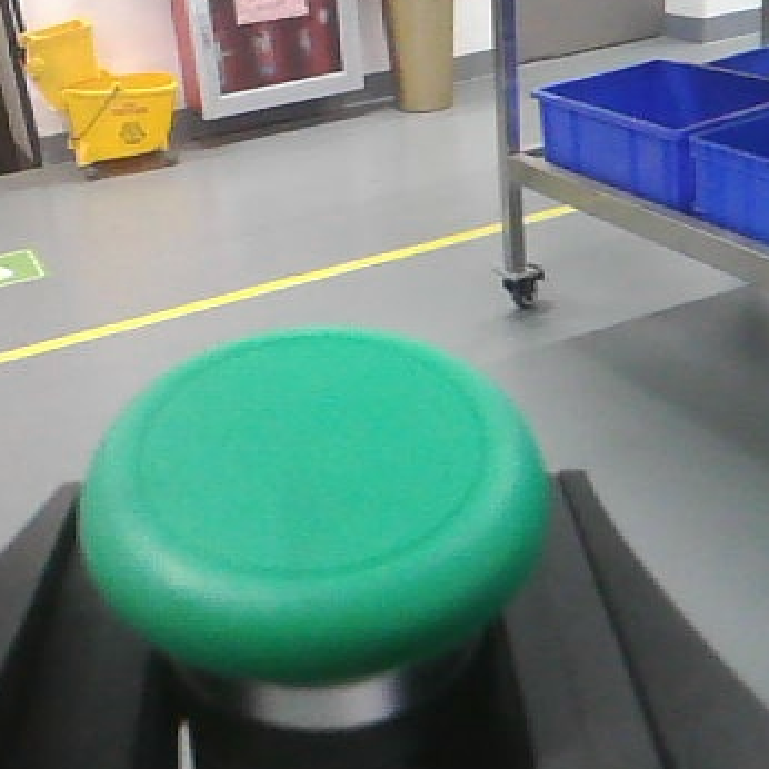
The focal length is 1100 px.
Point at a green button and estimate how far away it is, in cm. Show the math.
Position in the image: (314, 505)
Edges: (86, 483), (542, 528)
Span in pixels = √((542 - 86)² + (528 - 483)²) = 458 px
True span ≈ 3.6 cm
Distance = focal length · true span / span in pixels = 1100 · 3.6 / 458 = 8.6 cm
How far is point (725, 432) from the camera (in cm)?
202.6
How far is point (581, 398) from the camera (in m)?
2.20
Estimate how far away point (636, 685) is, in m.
0.08
